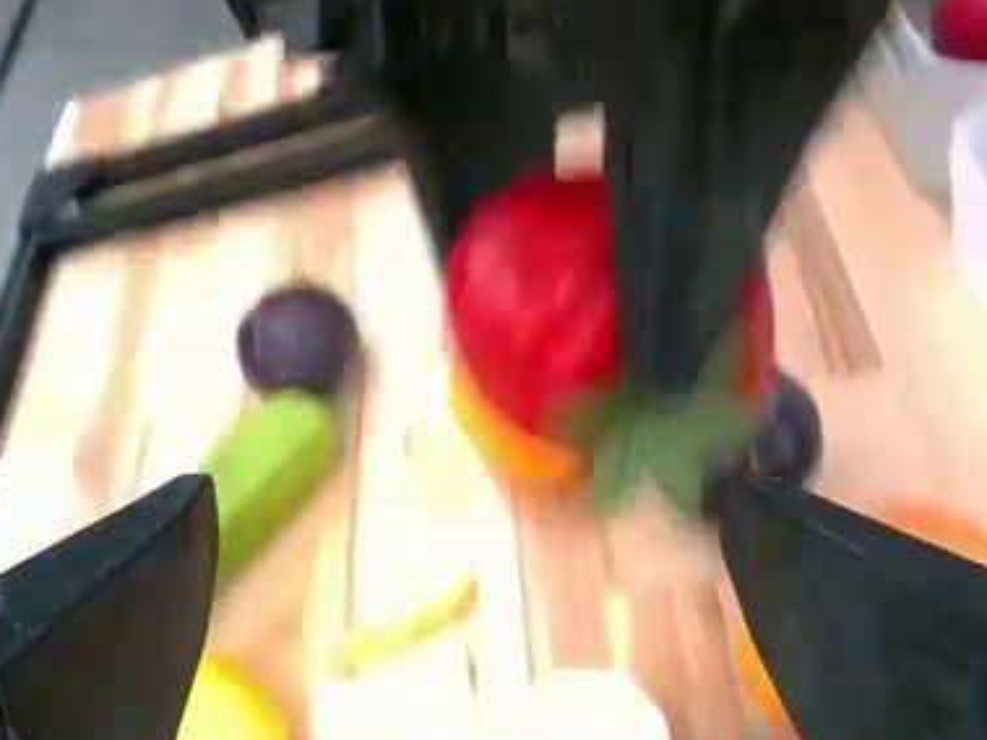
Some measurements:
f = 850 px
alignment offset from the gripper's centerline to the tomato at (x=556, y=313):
18mm to the right, then 14mm up
